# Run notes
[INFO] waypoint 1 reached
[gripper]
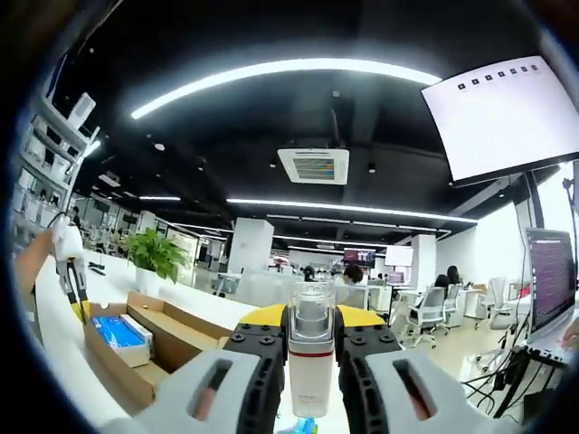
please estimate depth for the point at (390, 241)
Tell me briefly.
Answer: 4.91 m.
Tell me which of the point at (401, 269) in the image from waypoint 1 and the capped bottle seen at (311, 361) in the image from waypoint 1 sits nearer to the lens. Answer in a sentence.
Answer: The capped bottle seen at (311, 361) in the image from waypoint 1 is closer to the camera.
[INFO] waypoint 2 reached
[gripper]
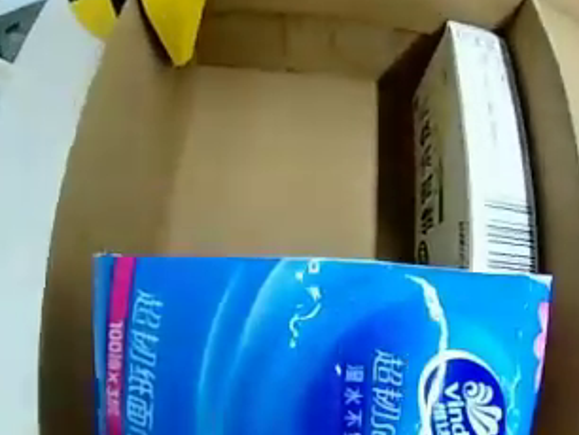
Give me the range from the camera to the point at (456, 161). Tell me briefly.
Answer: Looks like 0.14 m.
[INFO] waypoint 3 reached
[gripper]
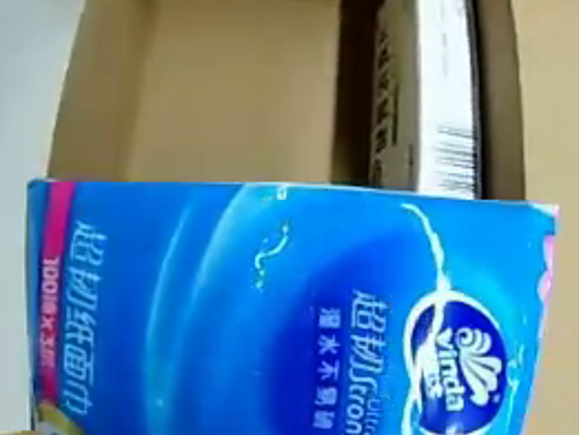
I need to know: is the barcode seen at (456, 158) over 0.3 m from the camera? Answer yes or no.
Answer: no
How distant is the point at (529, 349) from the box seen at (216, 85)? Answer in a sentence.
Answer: It's about 0.20 m.
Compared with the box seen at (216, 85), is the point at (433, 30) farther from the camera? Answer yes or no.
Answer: no
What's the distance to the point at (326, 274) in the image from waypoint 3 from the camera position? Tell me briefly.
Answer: 0.07 m from the camera.
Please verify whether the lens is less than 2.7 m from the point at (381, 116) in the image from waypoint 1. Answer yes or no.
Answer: yes
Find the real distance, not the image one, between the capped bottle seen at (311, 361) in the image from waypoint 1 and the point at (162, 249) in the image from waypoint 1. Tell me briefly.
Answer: 0.92 m
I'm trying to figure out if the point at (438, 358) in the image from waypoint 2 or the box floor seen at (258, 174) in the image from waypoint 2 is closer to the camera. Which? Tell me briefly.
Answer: the point at (438, 358) in the image from waypoint 2
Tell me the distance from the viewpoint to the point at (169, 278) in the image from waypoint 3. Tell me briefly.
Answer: Roughly 0.06 m.
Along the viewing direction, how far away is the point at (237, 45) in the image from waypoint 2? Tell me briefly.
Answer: 0.20 m or so.
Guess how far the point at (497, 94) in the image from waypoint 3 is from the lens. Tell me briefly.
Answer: Depth: 0.17 m.
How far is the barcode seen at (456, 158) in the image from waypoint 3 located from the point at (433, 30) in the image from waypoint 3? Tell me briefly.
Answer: 0.06 m or so.
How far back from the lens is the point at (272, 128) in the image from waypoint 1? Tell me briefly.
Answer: 2.26 m.
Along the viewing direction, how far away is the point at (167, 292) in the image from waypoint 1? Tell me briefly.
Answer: Around 0.81 m.
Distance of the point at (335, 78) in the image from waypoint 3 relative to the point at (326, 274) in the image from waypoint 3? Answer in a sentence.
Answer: My estimate is 0.19 m.
